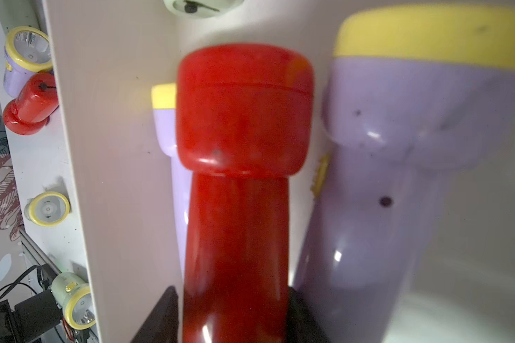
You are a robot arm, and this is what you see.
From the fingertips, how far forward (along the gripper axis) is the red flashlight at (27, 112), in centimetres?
22 cm
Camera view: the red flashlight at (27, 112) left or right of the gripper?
left
